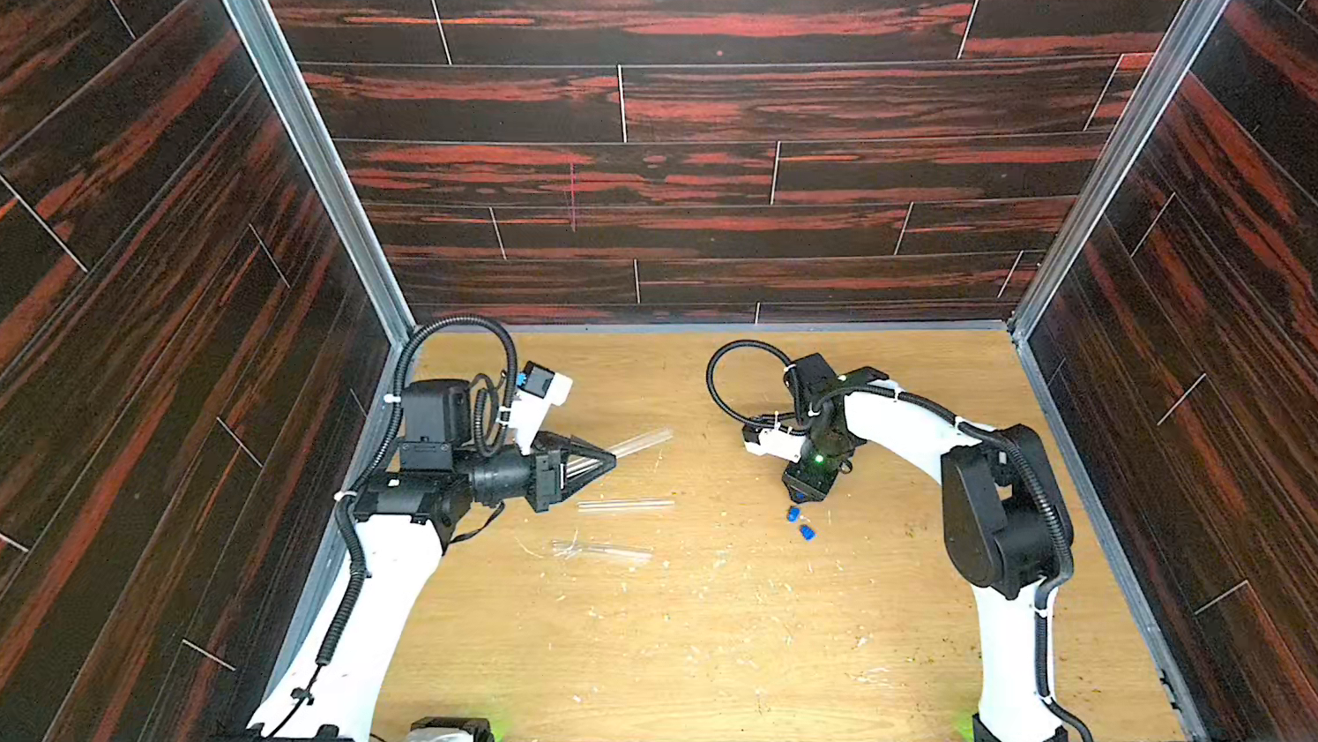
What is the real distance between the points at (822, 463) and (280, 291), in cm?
78.0
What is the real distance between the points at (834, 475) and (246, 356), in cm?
78.6
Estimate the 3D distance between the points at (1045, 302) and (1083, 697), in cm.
67.5
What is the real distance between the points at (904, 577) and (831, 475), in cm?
17.9
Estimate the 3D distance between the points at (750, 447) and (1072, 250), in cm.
66.0
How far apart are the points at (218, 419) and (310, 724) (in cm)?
52.1
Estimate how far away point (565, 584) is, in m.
0.907
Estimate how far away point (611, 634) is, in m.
0.862
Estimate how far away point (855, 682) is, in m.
0.830
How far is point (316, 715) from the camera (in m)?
0.410
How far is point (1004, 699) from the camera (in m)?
0.634
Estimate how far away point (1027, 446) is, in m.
0.575
